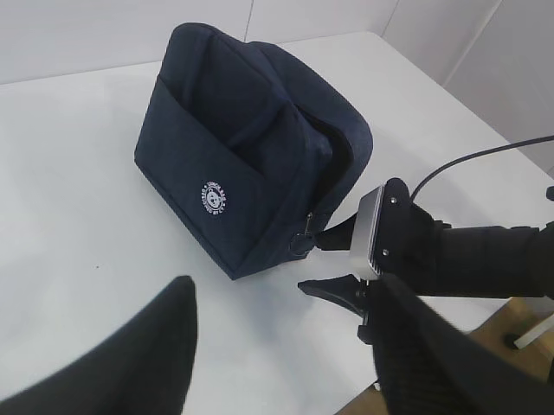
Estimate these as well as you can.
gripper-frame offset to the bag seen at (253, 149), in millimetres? It's 26 mm left, 29 mm down and 276 mm forward.
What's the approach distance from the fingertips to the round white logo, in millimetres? It's 295 mm.
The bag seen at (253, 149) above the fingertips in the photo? Yes.
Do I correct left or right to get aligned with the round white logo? The answer is left.
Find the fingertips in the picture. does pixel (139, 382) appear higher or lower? Pixel (139, 382) is lower in the picture.
